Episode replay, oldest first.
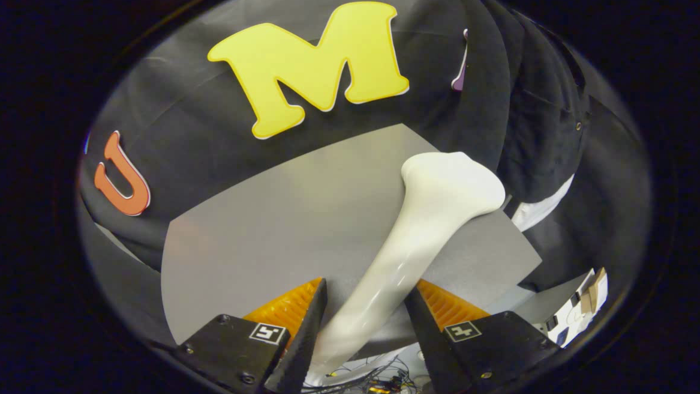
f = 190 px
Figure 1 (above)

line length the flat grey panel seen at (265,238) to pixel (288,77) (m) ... 0.33
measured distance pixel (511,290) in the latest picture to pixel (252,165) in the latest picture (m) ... 0.52
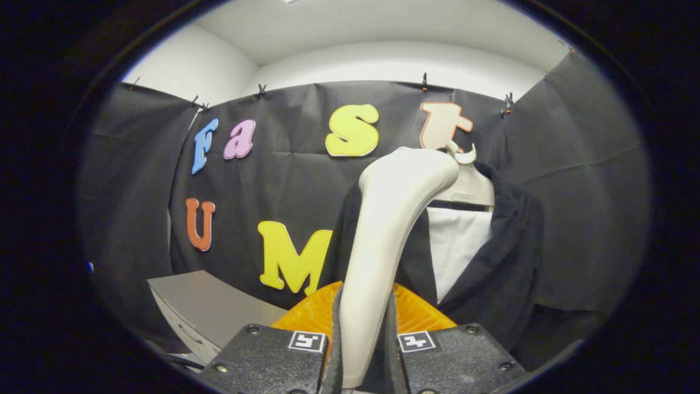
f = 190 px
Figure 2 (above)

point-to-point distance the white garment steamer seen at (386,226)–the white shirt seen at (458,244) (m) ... 0.22
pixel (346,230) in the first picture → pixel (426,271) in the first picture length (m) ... 0.08
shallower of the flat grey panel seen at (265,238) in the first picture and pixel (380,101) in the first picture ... flat grey panel seen at (265,238) in the first picture
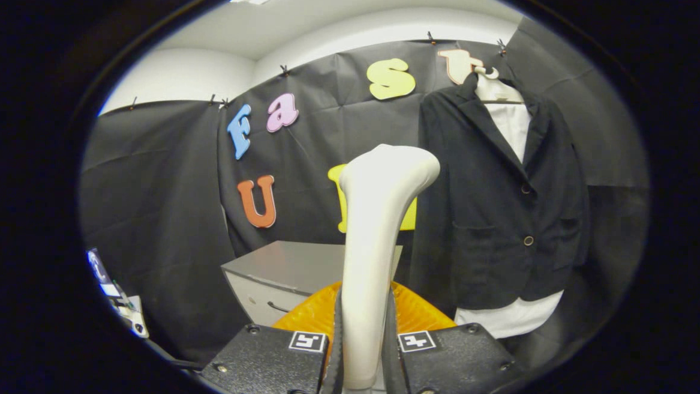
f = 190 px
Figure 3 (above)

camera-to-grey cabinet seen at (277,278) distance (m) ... 0.42
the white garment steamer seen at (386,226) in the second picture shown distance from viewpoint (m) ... 0.12
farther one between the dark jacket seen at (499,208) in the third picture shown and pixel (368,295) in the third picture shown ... dark jacket seen at (499,208) in the third picture shown
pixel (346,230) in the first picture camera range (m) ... 0.17
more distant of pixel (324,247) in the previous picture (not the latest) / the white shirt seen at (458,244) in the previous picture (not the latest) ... pixel (324,247) in the previous picture (not the latest)
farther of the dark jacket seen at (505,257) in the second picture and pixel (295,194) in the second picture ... pixel (295,194) in the second picture
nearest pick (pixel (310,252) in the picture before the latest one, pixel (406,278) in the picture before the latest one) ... pixel (406,278) in the picture before the latest one
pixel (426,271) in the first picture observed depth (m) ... 0.13
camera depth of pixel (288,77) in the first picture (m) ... 0.28
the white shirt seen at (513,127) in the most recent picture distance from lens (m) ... 0.29
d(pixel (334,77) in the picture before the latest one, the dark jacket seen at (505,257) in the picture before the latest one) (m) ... 0.93
